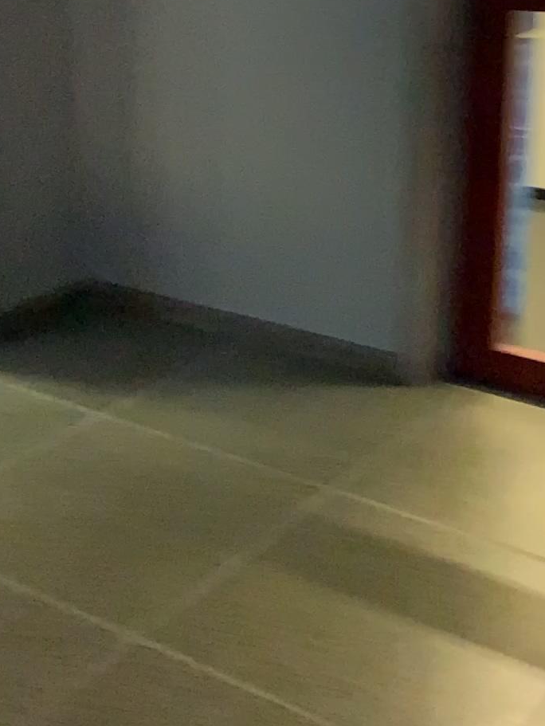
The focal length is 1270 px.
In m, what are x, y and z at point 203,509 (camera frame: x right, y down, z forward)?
(-0.15, 0.32, 2.86)

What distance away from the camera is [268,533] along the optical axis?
2763 mm

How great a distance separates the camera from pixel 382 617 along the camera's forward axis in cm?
247

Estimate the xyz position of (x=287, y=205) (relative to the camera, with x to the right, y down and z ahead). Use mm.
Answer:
(42, -450, 3590)

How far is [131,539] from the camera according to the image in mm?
2742

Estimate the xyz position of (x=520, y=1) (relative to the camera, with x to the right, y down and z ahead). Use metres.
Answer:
(0.61, -0.90, 3.08)

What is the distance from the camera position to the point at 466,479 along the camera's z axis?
297cm

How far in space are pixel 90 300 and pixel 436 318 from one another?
1.19 m

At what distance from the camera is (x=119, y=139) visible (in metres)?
3.88

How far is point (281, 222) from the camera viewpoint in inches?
143

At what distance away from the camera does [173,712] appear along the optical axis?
2.21m

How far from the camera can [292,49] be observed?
3.41m

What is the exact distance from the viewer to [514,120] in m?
3.20
